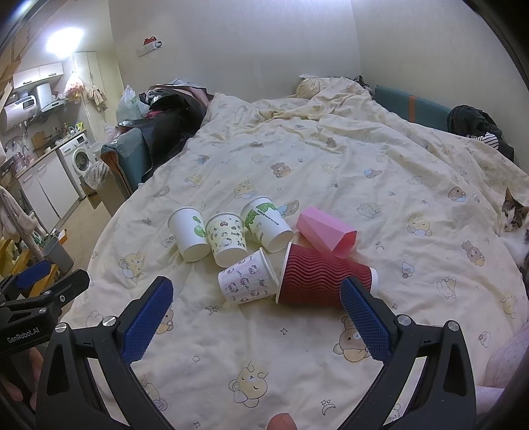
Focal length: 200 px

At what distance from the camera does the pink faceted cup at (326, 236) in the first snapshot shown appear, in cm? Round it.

30cm

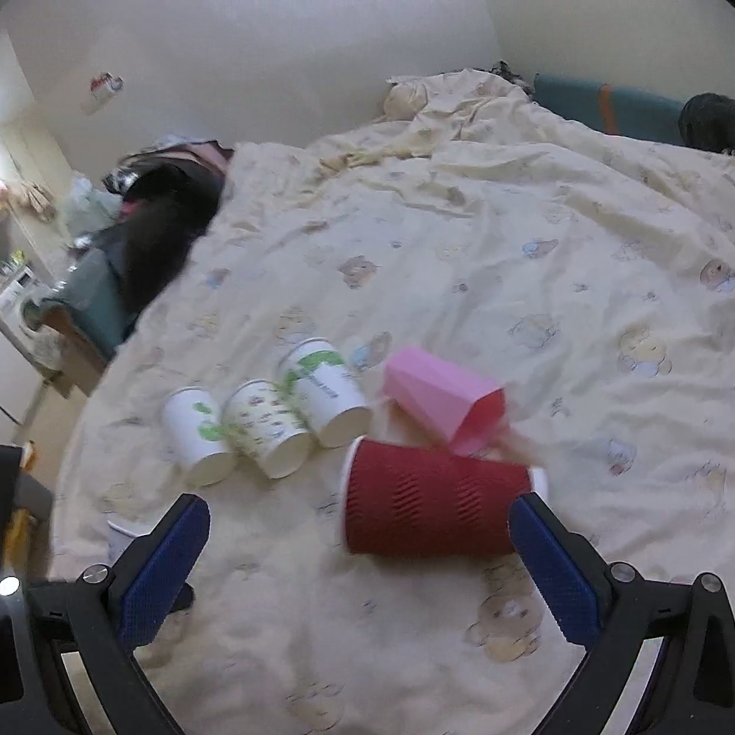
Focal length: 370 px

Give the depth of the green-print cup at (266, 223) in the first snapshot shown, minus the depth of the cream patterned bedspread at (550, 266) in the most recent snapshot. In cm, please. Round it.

-5cm

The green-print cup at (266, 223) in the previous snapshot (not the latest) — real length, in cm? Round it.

10cm

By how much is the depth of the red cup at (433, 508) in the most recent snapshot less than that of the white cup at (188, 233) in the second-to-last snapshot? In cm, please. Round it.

13cm

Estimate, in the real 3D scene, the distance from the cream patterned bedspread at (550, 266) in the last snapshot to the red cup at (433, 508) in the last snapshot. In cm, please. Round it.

34cm

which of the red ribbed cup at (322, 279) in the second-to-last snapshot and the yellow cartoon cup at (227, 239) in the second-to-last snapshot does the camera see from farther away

The yellow cartoon cup

